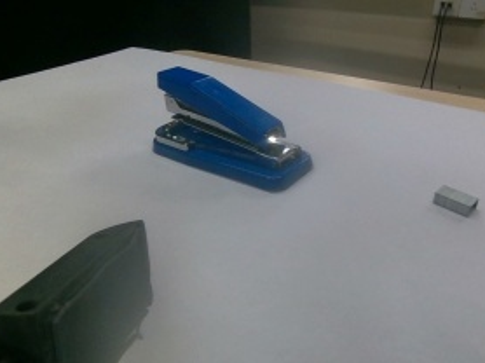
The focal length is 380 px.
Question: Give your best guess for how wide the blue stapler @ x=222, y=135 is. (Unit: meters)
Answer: 0.060m, roughly.

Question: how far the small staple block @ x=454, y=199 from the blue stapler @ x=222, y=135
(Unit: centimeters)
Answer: I'd say 16.8cm.

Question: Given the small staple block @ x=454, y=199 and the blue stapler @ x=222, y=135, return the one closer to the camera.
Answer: I'd say the small staple block.

